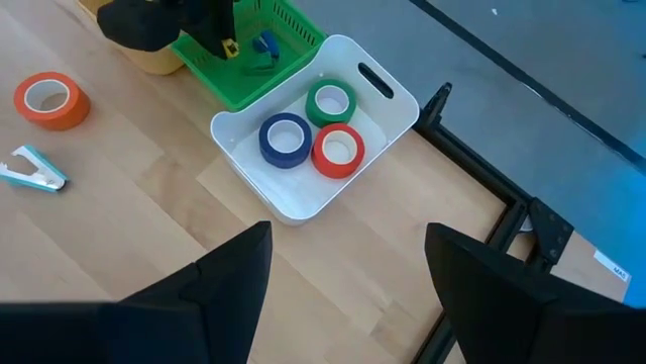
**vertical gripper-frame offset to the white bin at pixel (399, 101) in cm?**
up: 0.8

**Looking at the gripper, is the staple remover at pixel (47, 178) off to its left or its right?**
left

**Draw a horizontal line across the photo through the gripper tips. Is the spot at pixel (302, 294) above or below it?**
below

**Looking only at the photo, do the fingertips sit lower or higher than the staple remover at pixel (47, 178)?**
lower

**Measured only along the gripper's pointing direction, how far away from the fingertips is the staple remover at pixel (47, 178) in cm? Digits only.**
22.2

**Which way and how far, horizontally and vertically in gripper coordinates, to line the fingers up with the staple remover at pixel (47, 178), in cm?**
left: 29.7, down: 6.1

